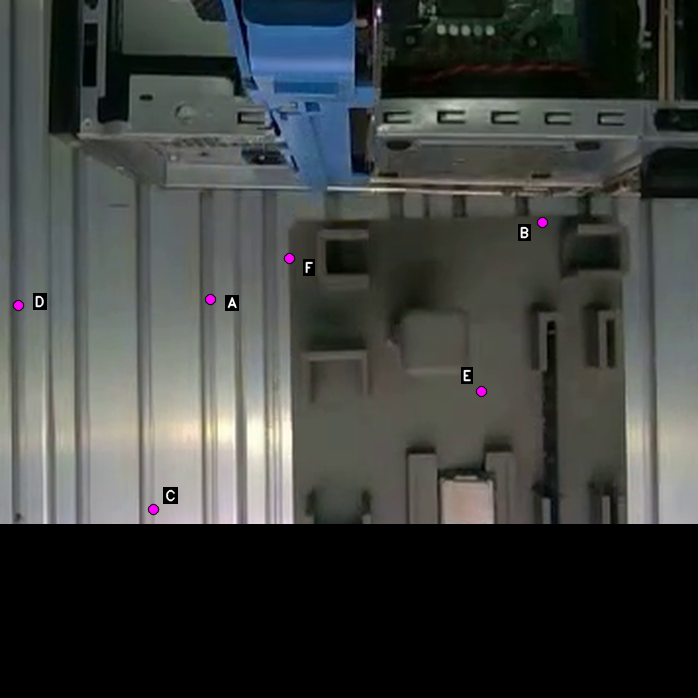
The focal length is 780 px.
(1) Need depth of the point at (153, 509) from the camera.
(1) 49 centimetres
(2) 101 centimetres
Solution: 1
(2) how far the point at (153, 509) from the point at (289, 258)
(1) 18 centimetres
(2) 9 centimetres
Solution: 1
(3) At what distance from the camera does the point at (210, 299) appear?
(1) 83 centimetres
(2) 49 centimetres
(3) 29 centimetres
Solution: 2
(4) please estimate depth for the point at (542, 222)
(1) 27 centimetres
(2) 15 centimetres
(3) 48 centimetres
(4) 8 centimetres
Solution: 3
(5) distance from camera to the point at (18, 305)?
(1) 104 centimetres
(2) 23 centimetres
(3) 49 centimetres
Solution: 3
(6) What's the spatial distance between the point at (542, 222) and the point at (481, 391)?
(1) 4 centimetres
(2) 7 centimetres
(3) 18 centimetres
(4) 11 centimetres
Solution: 4
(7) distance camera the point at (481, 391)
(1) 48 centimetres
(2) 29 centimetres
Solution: 1
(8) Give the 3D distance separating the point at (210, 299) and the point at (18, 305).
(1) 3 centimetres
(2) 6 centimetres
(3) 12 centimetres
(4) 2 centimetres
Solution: 3
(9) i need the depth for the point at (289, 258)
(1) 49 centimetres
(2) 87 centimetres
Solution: 1
